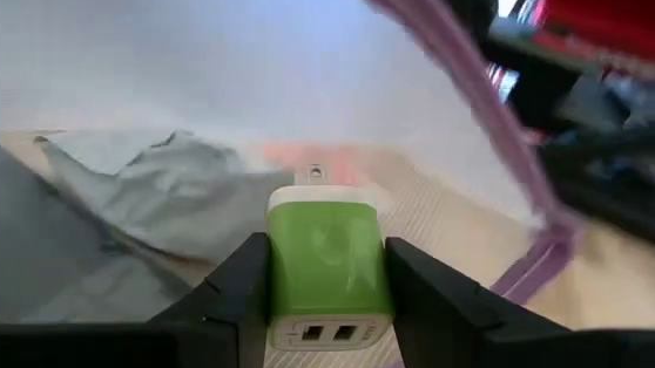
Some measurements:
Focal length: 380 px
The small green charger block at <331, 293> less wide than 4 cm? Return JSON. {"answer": true}
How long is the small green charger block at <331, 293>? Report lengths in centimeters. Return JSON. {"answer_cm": 4.2}
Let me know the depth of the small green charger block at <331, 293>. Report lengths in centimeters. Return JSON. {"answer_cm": 8.4}
